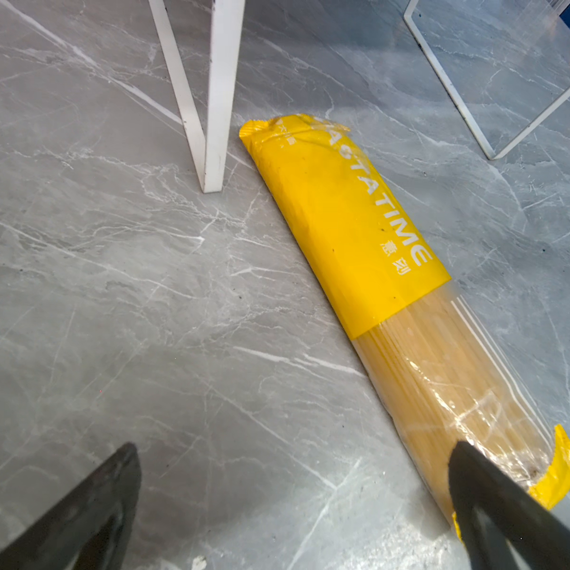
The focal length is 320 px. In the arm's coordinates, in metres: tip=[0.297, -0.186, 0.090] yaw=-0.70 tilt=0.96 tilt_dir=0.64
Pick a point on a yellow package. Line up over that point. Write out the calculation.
Yellow package: pixel (442, 375)
Going straight down, the gripper lands at: (253, 455)
Error right in the picture ~ 0.098 m
Error up in the picture ~ 0.036 m
Picture right, in the arm's axes = (cos(yaw), sin(yaw)) = (cos(-0.70), sin(-0.70)) = (0.765, -0.644)
Picture up, in the arm's axes = (-sin(yaw), cos(yaw)) = (0.644, 0.765)
Move = error right * picture right + error up * picture up = 0.098 * (0.765, -0.644) + 0.036 * (0.644, 0.765) = (0.098, -0.036) m
New position = tip + move = (0.297, -0.186) + (0.098, -0.036) = (0.395, -0.222) m
Distance to move = sqrt(0.098**2 + (-0.036)**2) = 0.104 m
Lined up before the move (within 0.02 m)? 0.104 >= 0.02, so no
